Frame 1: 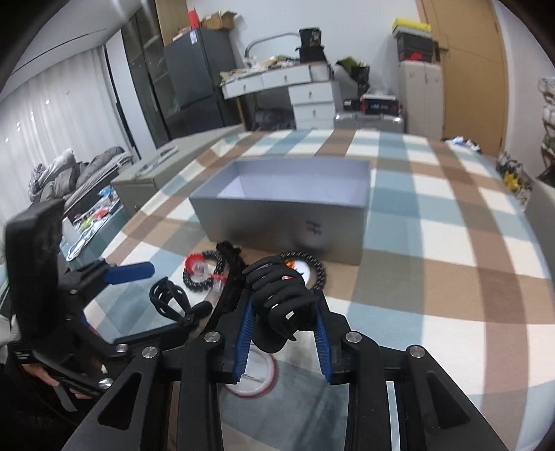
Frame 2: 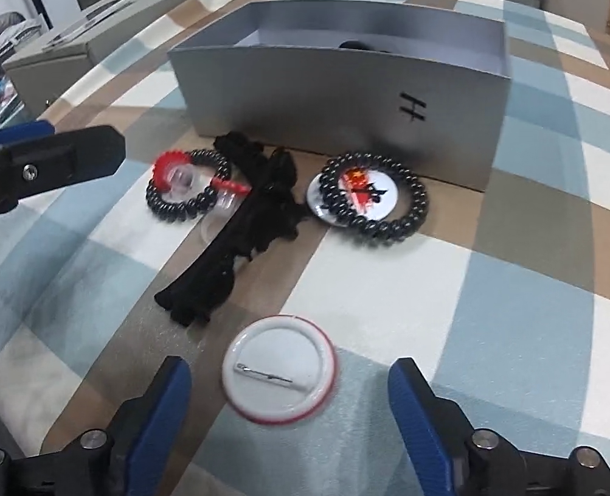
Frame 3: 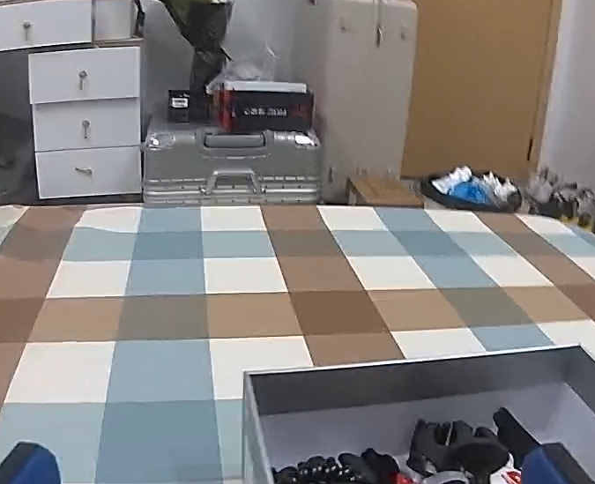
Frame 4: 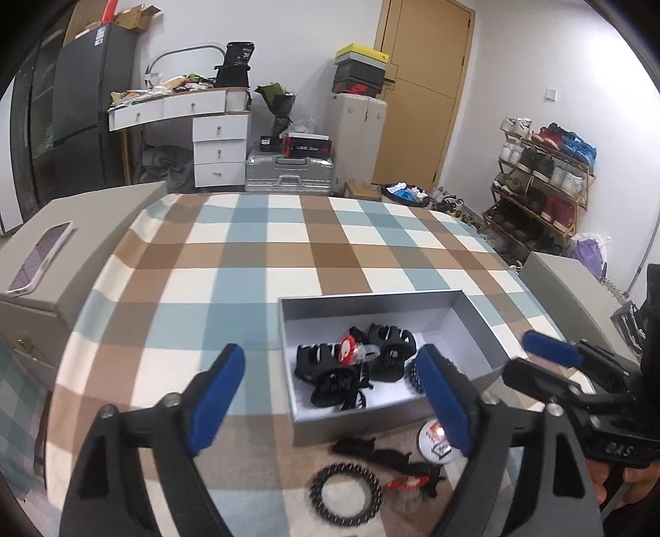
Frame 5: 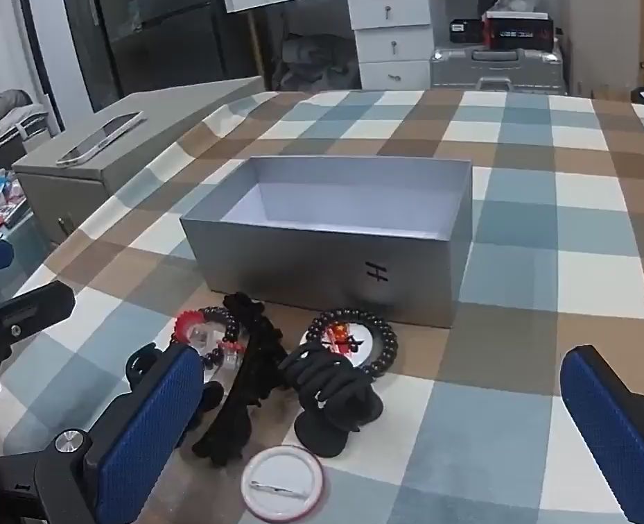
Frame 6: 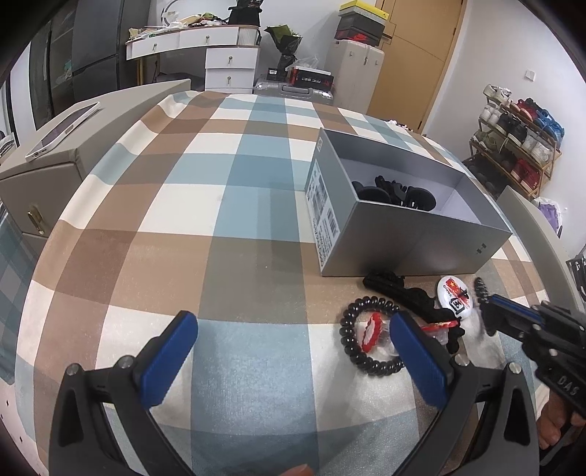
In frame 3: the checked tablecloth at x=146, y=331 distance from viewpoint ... 36.3 centimeters
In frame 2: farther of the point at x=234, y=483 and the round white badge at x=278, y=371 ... The round white badge at x=278, y=371
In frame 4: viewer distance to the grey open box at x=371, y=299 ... 21.3 centimeters
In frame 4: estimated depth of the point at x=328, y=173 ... 129.5 centimeters
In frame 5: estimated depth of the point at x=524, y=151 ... 40.2 centimeters
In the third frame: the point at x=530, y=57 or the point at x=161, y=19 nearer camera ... The point at x=161, y=19
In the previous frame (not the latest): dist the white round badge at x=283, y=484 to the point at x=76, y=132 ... 78.7 centimeters
